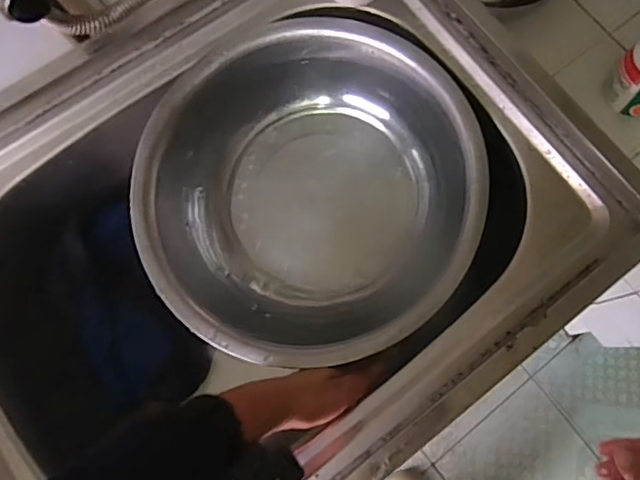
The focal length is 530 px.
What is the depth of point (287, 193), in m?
0.519
